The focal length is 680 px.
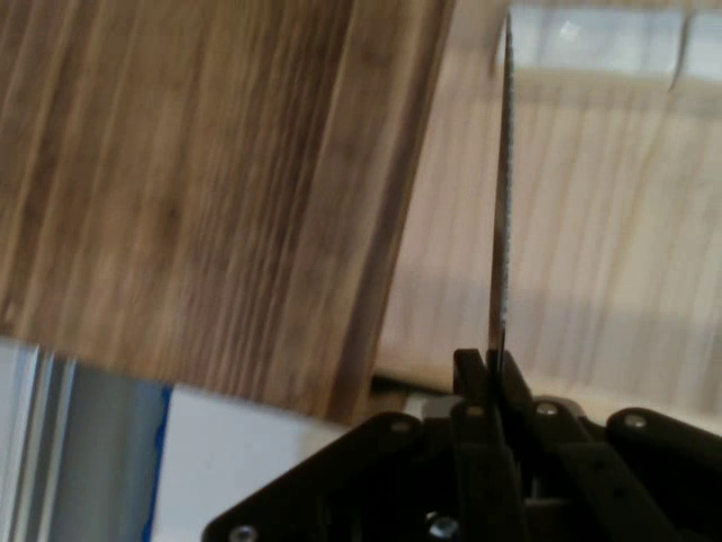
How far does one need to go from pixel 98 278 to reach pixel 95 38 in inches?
5.46

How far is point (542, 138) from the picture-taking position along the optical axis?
43.4 cm

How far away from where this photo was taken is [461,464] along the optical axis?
0.111m

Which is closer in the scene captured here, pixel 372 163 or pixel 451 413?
pixel 451 413

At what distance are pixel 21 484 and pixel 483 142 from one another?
438 millimetres

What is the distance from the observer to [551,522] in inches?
4.13

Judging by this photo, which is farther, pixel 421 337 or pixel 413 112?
pixel 421 337

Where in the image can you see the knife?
(503,204)

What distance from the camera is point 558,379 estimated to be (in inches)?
16.11

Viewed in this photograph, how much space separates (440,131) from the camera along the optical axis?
0.451m

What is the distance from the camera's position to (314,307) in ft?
1.119

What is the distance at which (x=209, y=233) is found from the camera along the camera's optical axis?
360 mm

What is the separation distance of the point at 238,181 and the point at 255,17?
90 millimetres

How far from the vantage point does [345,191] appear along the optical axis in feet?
1.130

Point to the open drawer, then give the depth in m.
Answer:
(610,226), 0.418 m

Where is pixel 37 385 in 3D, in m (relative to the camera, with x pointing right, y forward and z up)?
(-0.264, 0.562, -0.094)

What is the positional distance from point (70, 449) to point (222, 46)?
42.4 cm

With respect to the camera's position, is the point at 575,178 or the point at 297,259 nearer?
the point at 297,259

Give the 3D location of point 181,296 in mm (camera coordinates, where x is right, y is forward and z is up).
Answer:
(-95, 359, -14)
